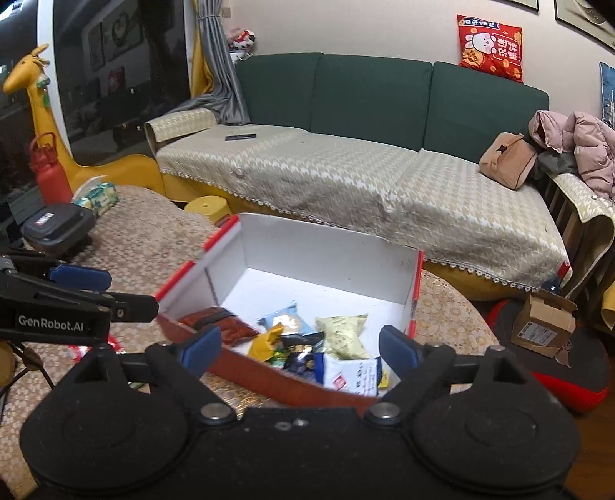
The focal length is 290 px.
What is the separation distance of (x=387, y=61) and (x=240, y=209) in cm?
105.1

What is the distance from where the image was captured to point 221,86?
5.031 ft

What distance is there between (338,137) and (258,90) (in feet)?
2.115

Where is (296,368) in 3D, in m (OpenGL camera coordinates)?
(-0.006, -0.115, -0.297)

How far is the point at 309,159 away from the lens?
3.416 ft

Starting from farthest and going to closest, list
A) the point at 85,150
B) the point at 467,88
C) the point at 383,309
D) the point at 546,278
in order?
the point at 85,150, the point at 467,88, the point at 546,278, the point at 383,309

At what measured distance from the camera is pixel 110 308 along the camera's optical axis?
0.450 ft

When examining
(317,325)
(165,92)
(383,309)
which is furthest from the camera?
(165,92)

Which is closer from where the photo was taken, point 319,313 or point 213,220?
point 319,313

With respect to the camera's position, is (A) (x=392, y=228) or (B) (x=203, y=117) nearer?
(A) (x=392, y=228)

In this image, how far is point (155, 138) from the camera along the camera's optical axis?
1.439 metres

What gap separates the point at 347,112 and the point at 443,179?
0.687 m

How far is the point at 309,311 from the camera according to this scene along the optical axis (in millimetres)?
413

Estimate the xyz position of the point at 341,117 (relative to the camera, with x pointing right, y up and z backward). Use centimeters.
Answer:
(20.4, 76.5, -137.0)

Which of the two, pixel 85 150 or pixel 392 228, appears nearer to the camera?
pixel 392 228

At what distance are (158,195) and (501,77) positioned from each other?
1.531 m

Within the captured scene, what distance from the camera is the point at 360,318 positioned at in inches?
14.23

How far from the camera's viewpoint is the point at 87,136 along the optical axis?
52.68 inches

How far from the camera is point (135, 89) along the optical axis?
4.953ft

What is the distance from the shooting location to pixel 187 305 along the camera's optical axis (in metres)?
0.346

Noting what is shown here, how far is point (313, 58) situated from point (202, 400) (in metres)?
1.708

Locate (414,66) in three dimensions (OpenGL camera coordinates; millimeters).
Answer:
(548, 956, -1083)

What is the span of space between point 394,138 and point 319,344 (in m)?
1.276
